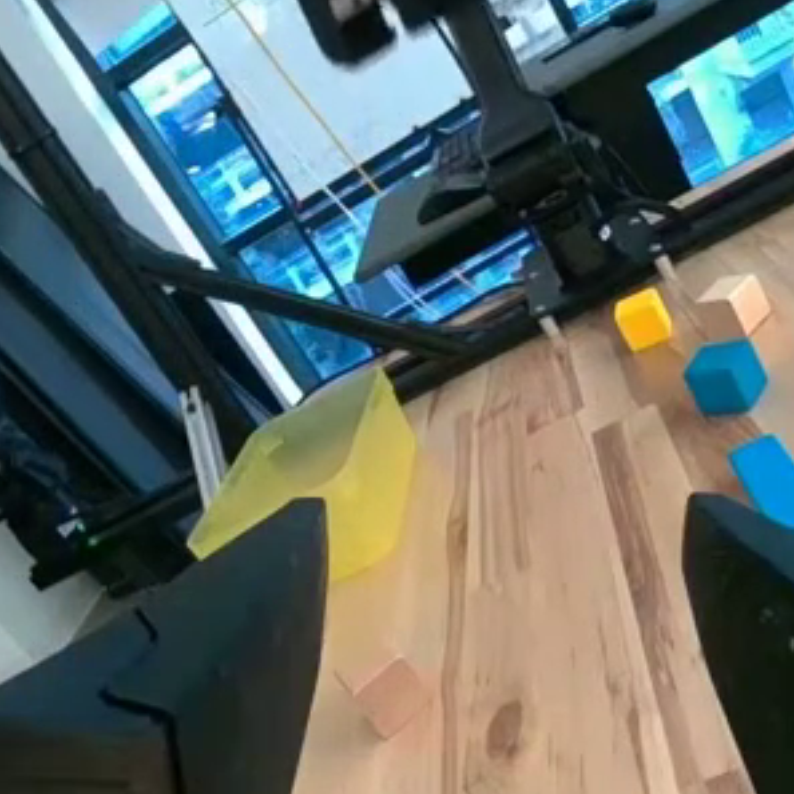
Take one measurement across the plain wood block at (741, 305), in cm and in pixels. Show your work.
Real span ≈ 4.7 cm
Edge pixels: (700, 312), (769, 302)
Span in the image = √((769 − 700)² + (312 − 302)²) = 70 px
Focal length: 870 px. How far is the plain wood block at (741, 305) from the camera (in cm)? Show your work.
Distance from the camera = focal length × real span ÷ span in the image = 870 × 4.7 ÷ 70 = 58.4 cm
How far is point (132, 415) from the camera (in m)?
3.171
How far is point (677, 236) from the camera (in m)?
0.739
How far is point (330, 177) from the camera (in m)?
3.514
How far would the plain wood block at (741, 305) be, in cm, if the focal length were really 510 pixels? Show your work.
Distance from the camera = focal length × real span ÷ span in the image = 510 × 4.7 ÷ 70 = 34.2 cm
